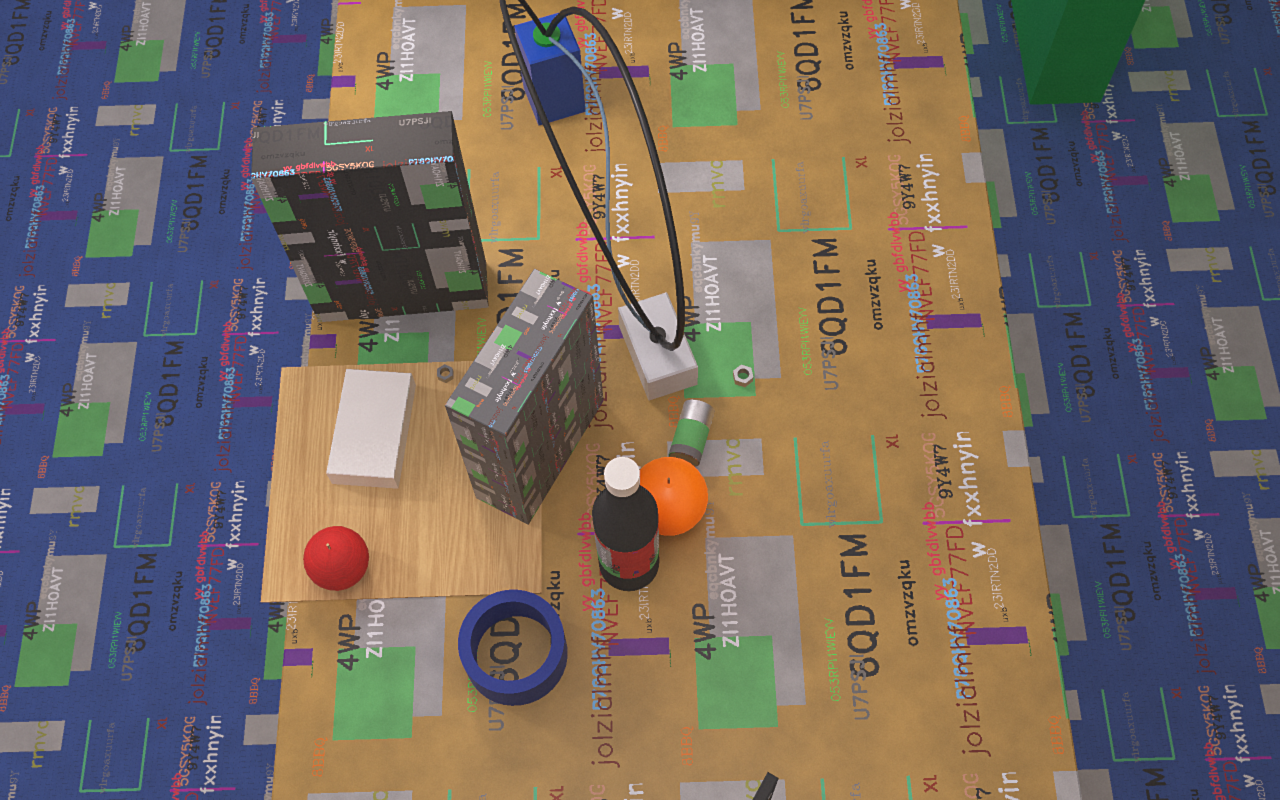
**Which is the far one, the point at (217, 130) or the box @ (373, 214)?**
I think the point at (217, 130).

**Where along the depth axis is the point at (618, 499), counting from the camera?**
About 1.2 metres from the camera.

**Does the gap between the lens and the point at (315, 313) exceed 2 metres?**
No.

**What's the spatial distance between the point at (374, 553) and the point at (268, 663)?**
About 0.9 metres.

**Give me the range from the camera to the point at (374, 553).**
Roughly 1.4 metres from the viewpoint.

**Distance, the box @ (373, 214) to the point at (259, 514)?**
My estimate is 1.1 metres.

